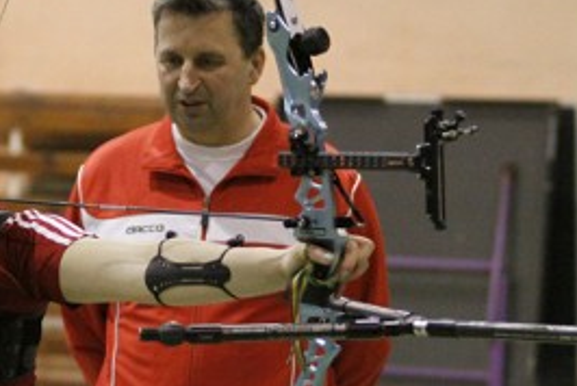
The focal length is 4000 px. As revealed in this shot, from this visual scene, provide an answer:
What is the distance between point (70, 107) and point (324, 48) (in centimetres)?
1283

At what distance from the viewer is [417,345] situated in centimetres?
1575

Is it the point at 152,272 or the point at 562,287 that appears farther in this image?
the point at 562,287

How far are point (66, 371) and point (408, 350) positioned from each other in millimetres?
2586

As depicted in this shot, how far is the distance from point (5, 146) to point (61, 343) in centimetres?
97

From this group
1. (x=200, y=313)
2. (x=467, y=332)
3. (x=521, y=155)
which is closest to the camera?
(x=467, y=332)

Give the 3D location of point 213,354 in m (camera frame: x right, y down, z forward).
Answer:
(-0.11, 0.24, 5.87)

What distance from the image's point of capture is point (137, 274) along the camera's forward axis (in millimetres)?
4490

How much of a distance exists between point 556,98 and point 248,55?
423 inches

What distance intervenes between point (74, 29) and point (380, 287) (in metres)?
12.0

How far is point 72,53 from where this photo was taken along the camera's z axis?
59.9 ft

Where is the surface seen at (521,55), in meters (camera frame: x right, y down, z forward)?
(0.98, -0.58, 16.81)

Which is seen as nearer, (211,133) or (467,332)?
(467,332)

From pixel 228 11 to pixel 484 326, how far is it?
1.69m

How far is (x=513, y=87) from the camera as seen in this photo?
1681cm

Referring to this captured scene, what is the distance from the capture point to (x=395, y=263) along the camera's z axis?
15526 millimetres

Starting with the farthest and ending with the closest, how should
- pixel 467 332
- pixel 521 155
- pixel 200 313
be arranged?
1. pixel 521 155
2. pixel 200 313
3. pixel 467 332

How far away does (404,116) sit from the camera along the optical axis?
51.3 feet

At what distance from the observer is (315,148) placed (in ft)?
15.7

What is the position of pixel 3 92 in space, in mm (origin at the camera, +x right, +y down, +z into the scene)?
(-1302, -460, 18237)

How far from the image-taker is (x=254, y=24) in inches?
233

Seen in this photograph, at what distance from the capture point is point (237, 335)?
4.46m

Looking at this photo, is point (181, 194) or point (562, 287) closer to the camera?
point (181, 194)
